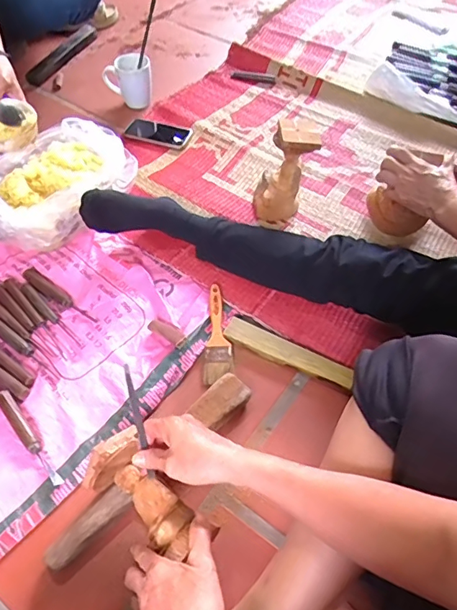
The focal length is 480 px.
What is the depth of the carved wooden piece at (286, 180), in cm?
92.9
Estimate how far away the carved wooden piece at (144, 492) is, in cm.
57.6
